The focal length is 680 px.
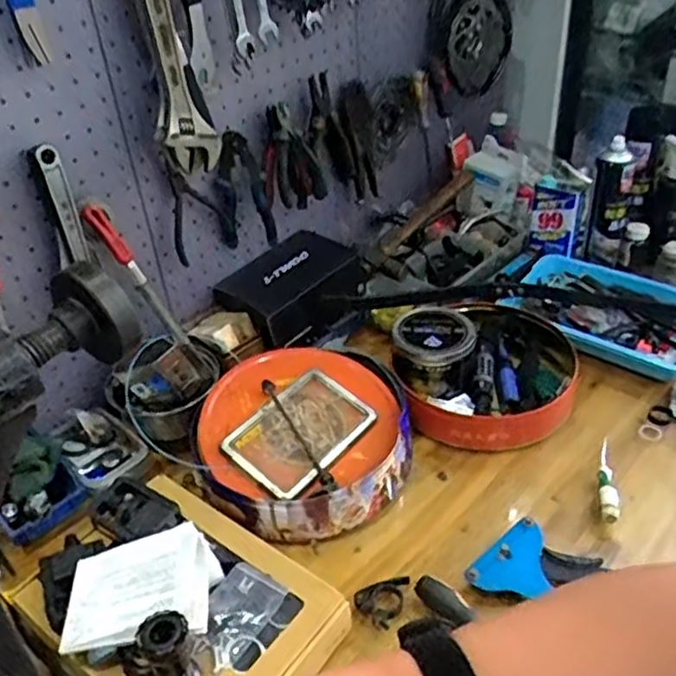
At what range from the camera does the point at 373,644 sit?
0.745m

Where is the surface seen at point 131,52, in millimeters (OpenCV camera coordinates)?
(-260, -360, 858)

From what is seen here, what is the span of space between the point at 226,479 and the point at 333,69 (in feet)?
2.146

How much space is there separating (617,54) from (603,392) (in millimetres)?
607

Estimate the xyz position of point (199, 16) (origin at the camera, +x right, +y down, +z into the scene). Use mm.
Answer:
(-175, -406, 860)

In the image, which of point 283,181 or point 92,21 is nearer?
point 92,21

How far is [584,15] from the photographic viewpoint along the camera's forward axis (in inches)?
47.91

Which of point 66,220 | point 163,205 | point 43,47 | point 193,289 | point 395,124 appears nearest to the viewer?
point 43,47

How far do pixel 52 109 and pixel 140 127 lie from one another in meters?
0.123

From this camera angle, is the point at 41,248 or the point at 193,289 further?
the point at 193,289

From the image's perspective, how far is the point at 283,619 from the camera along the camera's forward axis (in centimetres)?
72.7

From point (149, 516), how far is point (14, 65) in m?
0.543

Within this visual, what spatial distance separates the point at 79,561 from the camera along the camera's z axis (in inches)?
29.78

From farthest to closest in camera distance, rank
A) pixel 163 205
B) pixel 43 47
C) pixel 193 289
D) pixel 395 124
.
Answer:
pixel 395 124 → pixel 193 289 → pixel 163 205 → pixel 43 47

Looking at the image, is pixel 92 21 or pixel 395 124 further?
pixel 395 124

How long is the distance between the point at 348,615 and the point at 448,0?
38.14 inches

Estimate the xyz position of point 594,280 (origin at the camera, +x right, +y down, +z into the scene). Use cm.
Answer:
(48.1, -10.8, 127.9)

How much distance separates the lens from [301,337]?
108.7cm

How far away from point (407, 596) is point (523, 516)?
17.9cm

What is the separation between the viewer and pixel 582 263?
1.299m

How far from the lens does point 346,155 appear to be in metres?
1.161

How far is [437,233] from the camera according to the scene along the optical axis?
1348 mm

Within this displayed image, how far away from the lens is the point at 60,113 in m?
0.826
